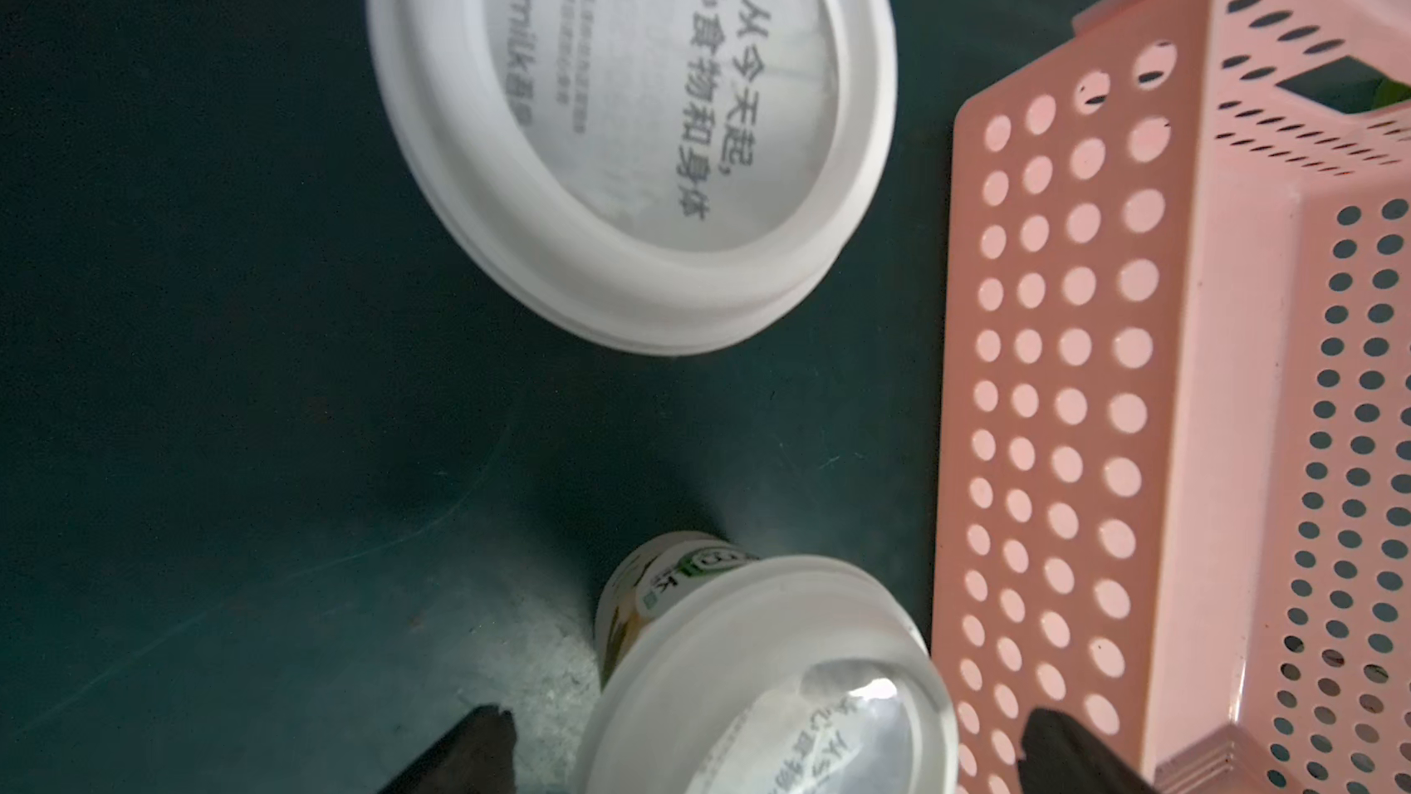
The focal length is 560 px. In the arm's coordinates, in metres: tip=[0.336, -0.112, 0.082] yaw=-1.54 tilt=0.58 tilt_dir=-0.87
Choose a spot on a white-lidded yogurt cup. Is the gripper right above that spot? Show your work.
White-lidded yogurt cup: pixel (765, 781)
Where the gripper would land: (771, 743)
Error right in the picture ≈ -0.004 m
Error up in the picture ≈ -0.002 m
Picture right, in the arm's axes = (cos(yaw), sin(yaw)) = (cos(-1.54), sin(-1.54)) = (0.031, -1.000)
Picture up, in the arm's axes = (-sin(yaw), cos(yaw)) = (1.000, 0.031)
Move = error right × picture right + error up × picture up = -0.004 × (0.031, -1.000) + (-0.002) × (1.000, 0.031) = (-0.002, 0.004) m
Target = tip + move = (0.336, -0.112) + (-0.002, 0.004) = (0.334, -0.108) m
Length of the move = √((-0.002)² + 0.004²) = 0.004 m
Lined up (within 0.02 m)? 0.004 < 0.02, so yes
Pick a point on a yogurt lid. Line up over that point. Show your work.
Yogurt lid: pixel (643, 102)
Where the gripper would land: (771, 743)
Error right in the picture ≈ -0.018 m
Error up in the picture ≈ 0.095 m
Picture right, in the arm's axes = (cos(yaw), sin(yaw)) = (cos(-1.54), sin(-1.54)) = (0.031, -1.000)
Picture up, in the arm's axes = (-sin(yaw), cos(yaw)) = (1.000, 0.031)
Move = error right × picture right + error up × picture up = -0.018 × (0.031, -1.000) + 0.095 × (1.000, 0.031) = (0.094, 0.021) m
Target = tip + move = (0.336, -0.112) + (0.094, 0.021) = (0.430, -0.091) m
Length of the move = √(0.094² + 0.021²) = 0.096 m
Lined up before moving (within 0.02 m)? 0.096 ≥ 0.02, so no
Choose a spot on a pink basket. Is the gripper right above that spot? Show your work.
Pink basket: pixel (1252, 279)
Where the gripper would land: (771, 743)
Error right in the picture ≈ 0.292 m
Error up in the picture ≈ 0.093 m
Picture right, in the arm's axes = (cos(yaw), sin(yaw)) = (cos(-1.54), sin(-1.54)) = (0.031, -1.000)
Picture up, in the arm's axes = (-sin(yaw), cos(yaw)) = (1.000, 0.031)
Move = error right × picture right + error up × picture up = 0.292 × (0.031, -1.000) + 0.093 × (1.000, 0.031) = (0.102, -0.289) m
Target = tip + move = (0.336, -0.112) + (0.102, -0.289) = (0.438, -0.401) m
Length of the move = √(0.102² + (-0.289)²) = 0.306 m
Lined up (within 0.02 m)? 0.306 ≥ 0.02, so no
